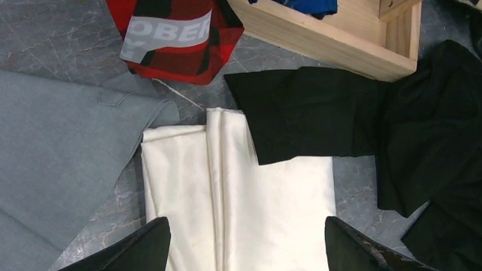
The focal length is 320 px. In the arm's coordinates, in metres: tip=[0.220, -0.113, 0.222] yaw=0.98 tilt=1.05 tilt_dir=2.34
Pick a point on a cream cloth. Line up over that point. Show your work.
Cream cloth: at (246, 270)
Spot straight below the gripper: (180, 223)
Gap right in the picture ≈ 0.073 m
Gap up in the picture ≈ -0.051 m
Picture right, in the arm's axes = (cos(yaw), sin(yaw)) = (cos(0.98), sin(0.98)) = (0.557, 0.830)
Picture up, in the arm's axes = (-sin(yaw), cos(yaw)) = (-0.830, 0.557)
Move = gap right × picture right + gap up × picture up = 0.073 × (0.557, 0.830) + (-0.051) × (-0.830, 0.557) = (0.083, 0.032) m
Goal = tip + move = (0.220, -0.113) + (0.083, 0.032) = (0.303, -0.081) m
Distance to move = √(0.083² + 0.032²) = 0.089 m
Lined up before moving (within 0.02 m)? 0.089 ≥ 0.02, so no
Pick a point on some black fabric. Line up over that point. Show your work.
Black fabric: at (434, 125)
Spot straight below the gripper: (180, 223)
Gap right in the picture ≈ 0.315 m
Gap up in the picture ≈ 0.125 m
Picture right, in the arm's axes = (cos(yaw), sin(yaw)) = (cos(0.98), sin(0.98)) = (0.557, 0.830)
Picture up, in the arm's axes = (-sin(yaw), cos(yaw)) = (-0.830, 0.557)
Move = gap right × picture right + gap up × picture up = 0.315 × (0.557, 0.830) + 0.125 × (-0.830, 0.557) = (0.072, 0.331) m
Goal = tip + move = (0.220, -0.113) + (0.072, 0.331) = (0.292, 0.218) m
Distance to move = √(0.072² + 0.331²) = 0.339 m
Lined up before moving (within 0.02 m)? 0.339 ≥ 0.02, so no
